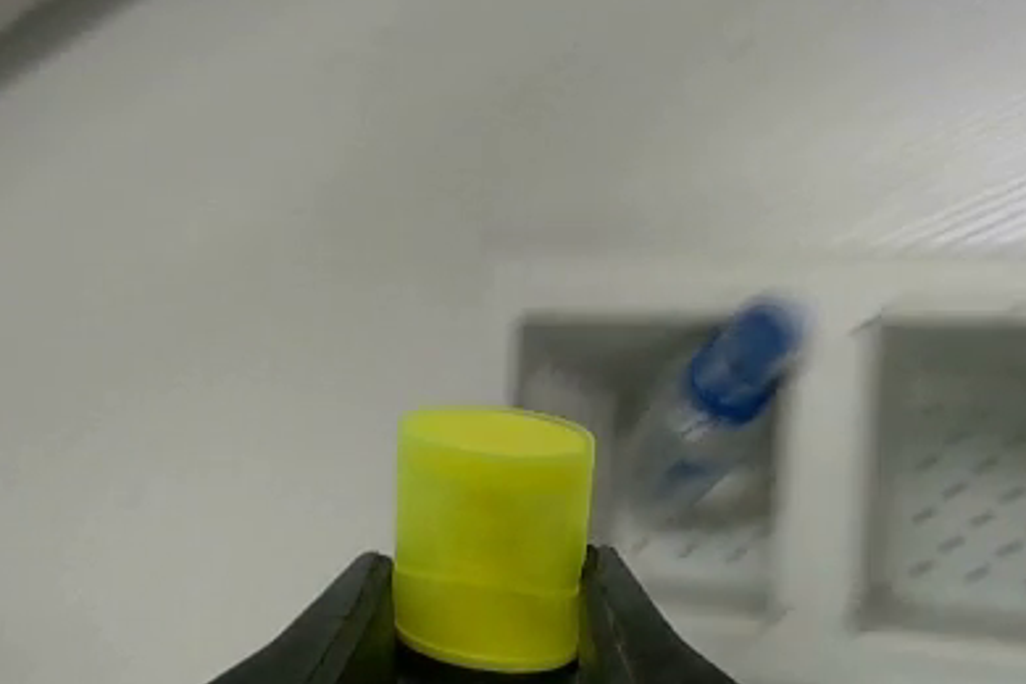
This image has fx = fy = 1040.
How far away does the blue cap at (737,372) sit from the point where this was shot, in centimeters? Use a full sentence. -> From the lens, the blue cap at (737,372) is about 24.9cm away.
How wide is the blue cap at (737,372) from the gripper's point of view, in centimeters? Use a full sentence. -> The real width of the blue cap at (737,372) is roughly 1.8cm.
